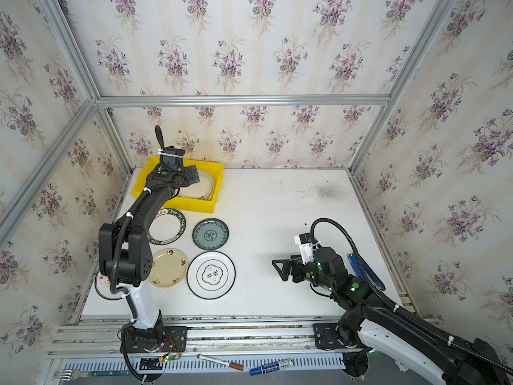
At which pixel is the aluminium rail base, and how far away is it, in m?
(245, 342), 0.740 m
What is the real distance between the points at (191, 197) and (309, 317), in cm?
66.4
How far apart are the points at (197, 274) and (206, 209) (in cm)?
29.1
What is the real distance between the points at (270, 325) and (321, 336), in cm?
15.9
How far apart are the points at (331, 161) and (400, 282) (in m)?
0.644
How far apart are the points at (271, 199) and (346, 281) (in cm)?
53.8
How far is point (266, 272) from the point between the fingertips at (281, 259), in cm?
9.3
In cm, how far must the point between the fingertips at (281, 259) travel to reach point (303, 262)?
10.5
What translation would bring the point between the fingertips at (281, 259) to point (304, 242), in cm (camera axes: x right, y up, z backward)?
5.1, 7.8, 9.0
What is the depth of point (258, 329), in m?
0.767
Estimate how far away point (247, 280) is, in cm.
87.0
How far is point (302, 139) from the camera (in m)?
1.175
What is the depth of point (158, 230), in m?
0.993
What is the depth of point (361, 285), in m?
0.600
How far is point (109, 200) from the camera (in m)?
1.089
